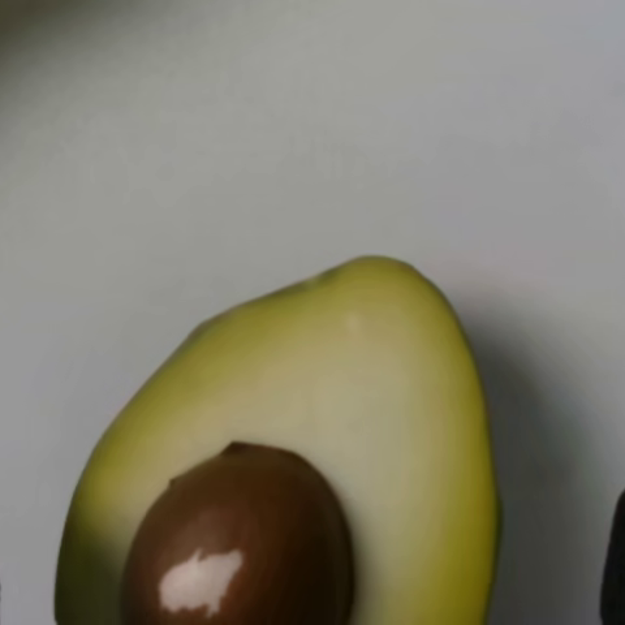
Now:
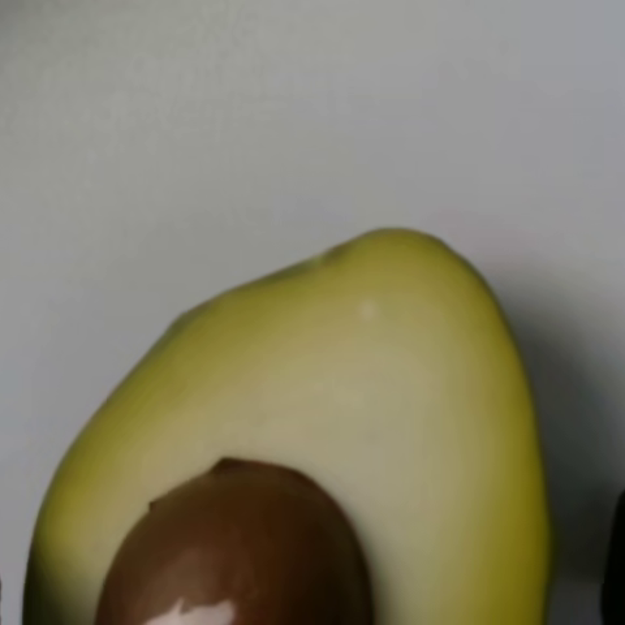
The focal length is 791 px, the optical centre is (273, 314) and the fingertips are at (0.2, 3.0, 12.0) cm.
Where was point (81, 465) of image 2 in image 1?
[112, 448]
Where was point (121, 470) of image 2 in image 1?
[146, 453]
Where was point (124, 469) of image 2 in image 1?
[149, 452]
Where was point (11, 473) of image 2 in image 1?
[37, 462]
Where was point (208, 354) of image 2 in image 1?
[222, 358]
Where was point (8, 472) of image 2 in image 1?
[35, 461]
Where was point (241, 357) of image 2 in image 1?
[249, 360]
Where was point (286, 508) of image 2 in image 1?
[284, 481]
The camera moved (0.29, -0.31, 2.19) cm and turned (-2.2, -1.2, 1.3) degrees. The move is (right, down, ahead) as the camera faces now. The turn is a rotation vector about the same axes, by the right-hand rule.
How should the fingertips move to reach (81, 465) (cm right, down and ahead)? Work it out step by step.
Same point in image 1: (112, 448)
Lens distortion: small
With the camera's turn undone = (112, 448) rotated by (2.2, 1.2, -1.3) degrees = (133, 420)
Parallax in x = 133 - 81 = 52 px
Pixels from centre = 133 - 273 = -140 px
Depth = (focal length * move right - pixels from centre * move ahead) / parallax = (791 * 0.29 - (-140) * 2.19) / 52 = (229.39 - (-306.6)) / 52 = 535.99 / 52 = 10.3 cm
Right of the camera = (x - centre x) * depth / focal length = (81 - 273) * 10.3 / 791 = -2.5 cm
Down from the camera = (y - centre y) * depth / focal length = (465 - 314) * 10.3 / 791 = 2.0 cm
Offset = (right, down, depth) - fingertips = (-2.5, 2.0, 10.3) - (0.2, 3.0, 12.0) = (-2.7, -1.0, -1.7) cm
Would closing now pinch that exact spot? maybe
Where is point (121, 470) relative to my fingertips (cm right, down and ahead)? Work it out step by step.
Same point in image 1: (146, 453)
Lens distortion: small
With the camera's turn undone = (146, 453) rotated by (2.2, 1.2, -1.3) degrees = (166, 424)
Parallax in y = 424 - 470 = -46 px
Pixels from centre = 424 - 314 = 110 px
Depth = (focal length * move down - pixels from centre * move ahead) / parallax = (791 * (-0.31) - 110 * 2.19) / (-46) = (-245.21 - 240.9) / (-46) = -486.11 / (-46) = 10.6 cm
Right of the camera = (x - centre x) * depth / focal length = (121 - 273) * 10.6 / 791 = -2.0 cm
Down from the camera = (y - centre y) * depth / focal length = (470 - 314) * 10.6 / 791 = 2.1 cm
Offset = (right, down, depth) - fingertips = (-2.0, 2.1, 10.6) - (0.2, 3.0, 12.0) = (-2.2, -0.9, -1.4) cm
Would closing now pinch that exact spot? maybe
